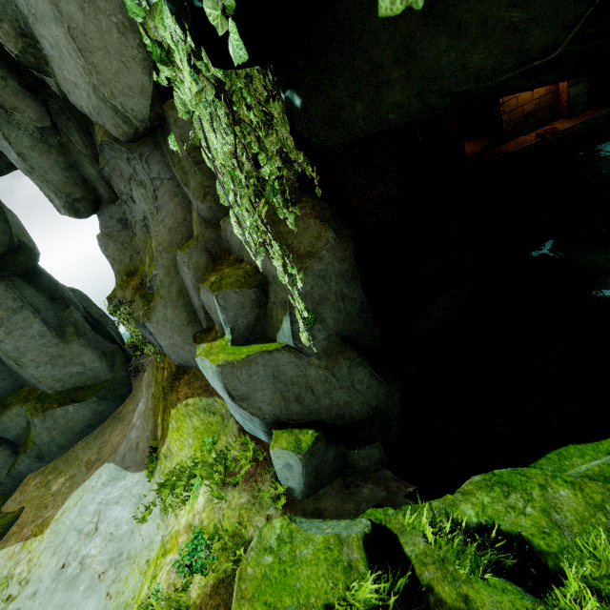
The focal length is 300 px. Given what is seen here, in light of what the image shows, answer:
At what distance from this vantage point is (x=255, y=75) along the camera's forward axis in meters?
4.72

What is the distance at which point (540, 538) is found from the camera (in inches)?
160

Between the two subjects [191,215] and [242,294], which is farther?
[191,215]

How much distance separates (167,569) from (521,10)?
8335mm

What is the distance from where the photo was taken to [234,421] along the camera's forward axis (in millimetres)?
7195

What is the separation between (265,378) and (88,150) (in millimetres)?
7531

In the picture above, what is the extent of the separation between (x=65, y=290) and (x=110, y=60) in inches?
446

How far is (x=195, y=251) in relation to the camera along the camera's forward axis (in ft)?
21.1

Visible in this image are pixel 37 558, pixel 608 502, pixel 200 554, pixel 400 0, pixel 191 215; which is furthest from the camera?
pixel 37 558

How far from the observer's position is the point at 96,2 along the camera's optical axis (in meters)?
4.98

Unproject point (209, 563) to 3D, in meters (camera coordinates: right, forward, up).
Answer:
(-1.59, 5.05, -4.28)

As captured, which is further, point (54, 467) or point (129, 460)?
point (54, 467)

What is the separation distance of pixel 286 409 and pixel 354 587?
2.66 metres

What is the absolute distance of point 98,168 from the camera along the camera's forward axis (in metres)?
8.03

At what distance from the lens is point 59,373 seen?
12.1 meters

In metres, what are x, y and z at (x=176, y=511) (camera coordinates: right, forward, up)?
(-2.90, 6.91, -4.68)

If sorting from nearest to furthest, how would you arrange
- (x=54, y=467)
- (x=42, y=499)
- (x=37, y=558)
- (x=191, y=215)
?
(x=191, y=215) → (x=37, y=558) → (x=42, y=499) → (x=54, y=467)

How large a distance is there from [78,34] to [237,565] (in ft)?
30.2

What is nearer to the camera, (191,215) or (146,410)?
(191,215)

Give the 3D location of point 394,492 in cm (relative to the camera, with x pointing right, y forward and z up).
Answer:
(159, 545, -335)

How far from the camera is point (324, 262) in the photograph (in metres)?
4.93

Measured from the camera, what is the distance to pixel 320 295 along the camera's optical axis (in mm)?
5098

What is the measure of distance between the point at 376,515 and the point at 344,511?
20.7 inches
